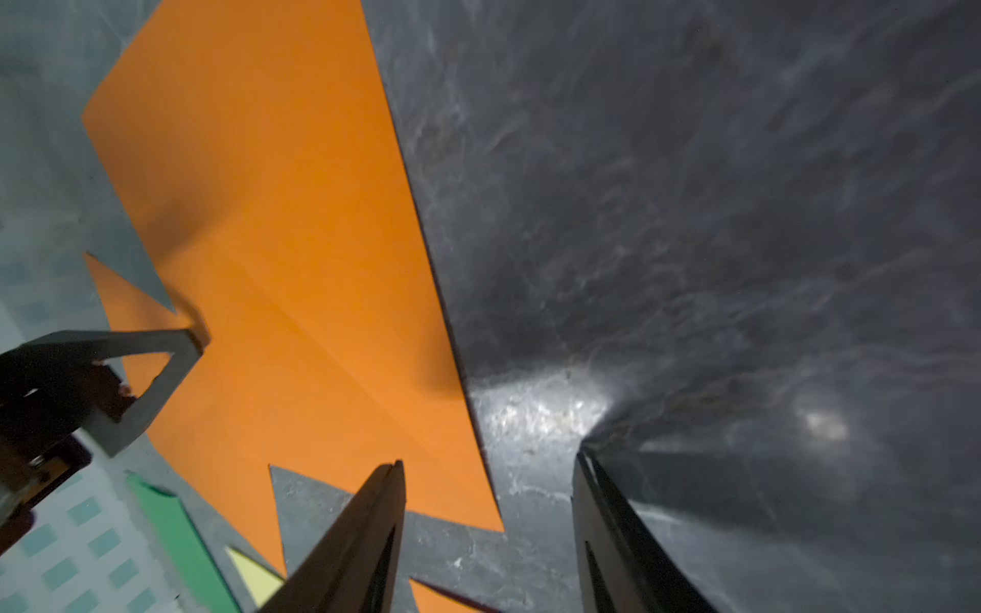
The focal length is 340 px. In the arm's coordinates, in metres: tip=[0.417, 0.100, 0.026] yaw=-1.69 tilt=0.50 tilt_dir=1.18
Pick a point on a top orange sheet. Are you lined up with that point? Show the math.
Top orange sheet: at (236, 118)
Spot straight below the gripper: (509, 451)
Gap right in the image ≈ -0.105 m
Gap up in the image ≈ 0.094 m
Image right, in the arm's axes = (cos(yaw), sin(yaw)) = (cos(-1.69), sin(-1.69)) = (-0.119, -0.993)
Image up, in the arm's axes = (-sin(yaw), cos(yaw)) = (0.993, -0.119)
Move = gap right × image right + gap up × image up = -0.105 × (-0.119, -0.993) + 0.094 × (0.993, -0.119) = (0.106, 0.093) m
Goal = tip + move = (0.417, 0.100) + (0.106, 0.093) = (0.523, 0.193) m
Length of the move = √(0.106² + 0.093²) = 0.141 m
Lined up (within 0.02 m)? 0.141 ≥ 0.02, so no
